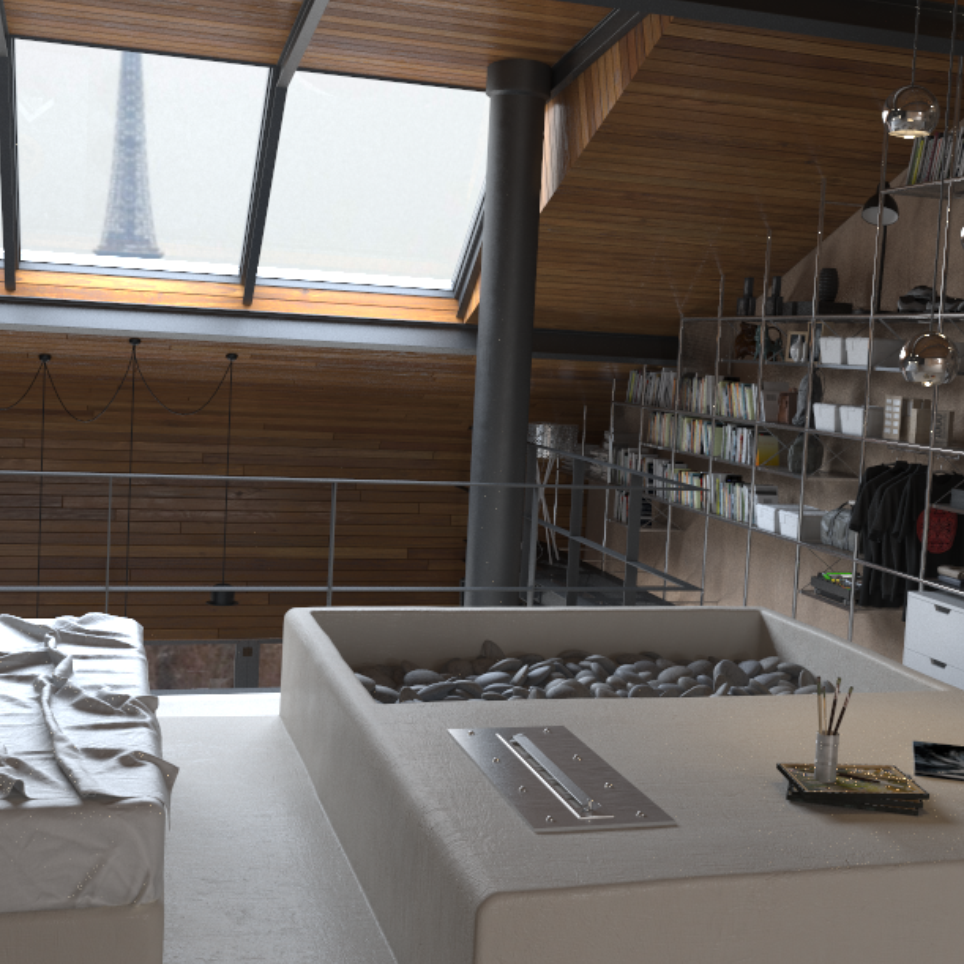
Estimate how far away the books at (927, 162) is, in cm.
635.8
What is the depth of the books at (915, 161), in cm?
644.4
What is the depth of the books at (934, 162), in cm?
632.3
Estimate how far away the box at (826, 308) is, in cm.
732.8
